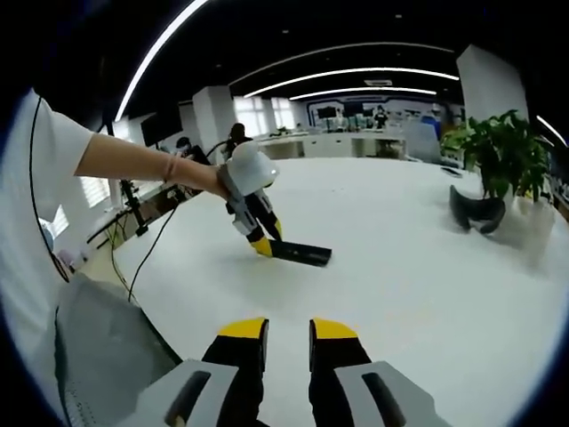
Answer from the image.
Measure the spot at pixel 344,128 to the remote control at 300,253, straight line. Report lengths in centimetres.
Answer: 410.5 cm
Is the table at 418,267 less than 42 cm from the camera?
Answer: yes
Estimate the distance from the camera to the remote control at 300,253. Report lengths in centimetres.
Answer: 33.7 cm
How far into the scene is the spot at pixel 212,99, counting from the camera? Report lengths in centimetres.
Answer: 219.8 cm
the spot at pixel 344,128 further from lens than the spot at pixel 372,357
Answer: yes
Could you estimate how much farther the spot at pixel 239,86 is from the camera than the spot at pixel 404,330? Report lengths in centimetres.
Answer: 294.5 cm
